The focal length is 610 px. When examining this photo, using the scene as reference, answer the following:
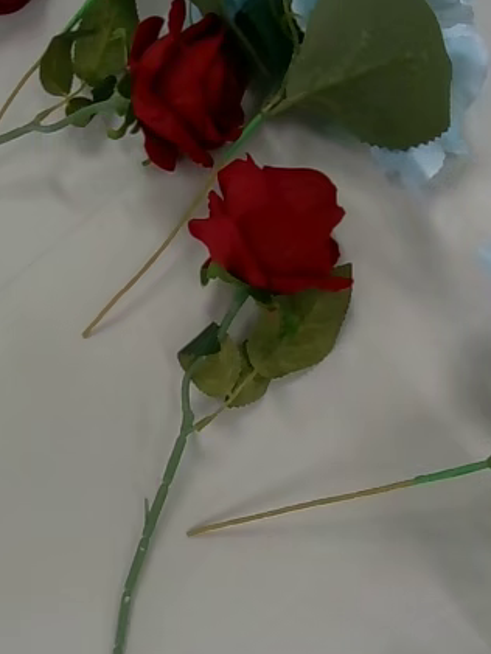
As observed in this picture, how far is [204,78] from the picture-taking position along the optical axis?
0.347 m

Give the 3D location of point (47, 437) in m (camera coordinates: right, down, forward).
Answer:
(-0.128, 0.071, 0.381)

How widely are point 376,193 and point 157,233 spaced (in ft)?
0.448

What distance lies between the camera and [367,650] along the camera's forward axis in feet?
0.961

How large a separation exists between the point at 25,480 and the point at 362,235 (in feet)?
0.842

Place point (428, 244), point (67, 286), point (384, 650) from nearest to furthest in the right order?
point (384, 650) → point (428, 244) → point (67, 286)

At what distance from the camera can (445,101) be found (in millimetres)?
297

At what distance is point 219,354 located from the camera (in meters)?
0.336

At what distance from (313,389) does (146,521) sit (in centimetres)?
12.2

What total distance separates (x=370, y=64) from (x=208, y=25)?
0.324 feet

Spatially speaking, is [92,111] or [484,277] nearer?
[484,277]

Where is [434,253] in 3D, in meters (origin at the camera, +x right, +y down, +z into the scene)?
(0.101, -0.038, 0.342)

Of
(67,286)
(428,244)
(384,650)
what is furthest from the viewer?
(67,286)

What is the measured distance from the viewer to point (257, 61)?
1.182 ft

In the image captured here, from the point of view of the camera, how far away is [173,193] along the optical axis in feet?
1.325

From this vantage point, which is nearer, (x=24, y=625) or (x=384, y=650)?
(x=384, y=650)

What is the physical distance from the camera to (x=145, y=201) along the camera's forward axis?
409 mm

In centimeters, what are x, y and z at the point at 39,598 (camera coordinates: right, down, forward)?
(-12.6, 16.7, 35.1)

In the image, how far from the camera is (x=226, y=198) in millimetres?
319

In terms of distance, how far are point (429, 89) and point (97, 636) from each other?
336mm

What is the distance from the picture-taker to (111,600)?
1.110 feet

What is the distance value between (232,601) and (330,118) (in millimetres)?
285
